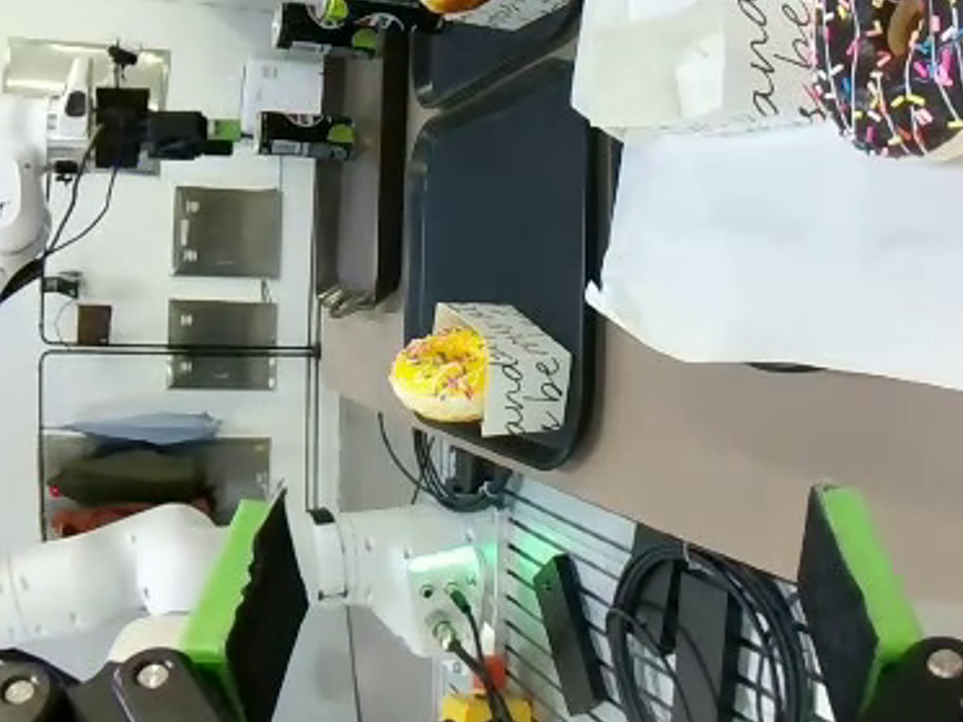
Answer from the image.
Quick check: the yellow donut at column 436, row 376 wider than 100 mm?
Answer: no
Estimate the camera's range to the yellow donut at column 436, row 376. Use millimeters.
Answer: 596
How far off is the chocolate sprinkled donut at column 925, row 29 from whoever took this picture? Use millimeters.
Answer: 281
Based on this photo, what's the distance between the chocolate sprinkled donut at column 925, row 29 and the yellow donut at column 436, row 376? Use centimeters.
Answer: 39.8
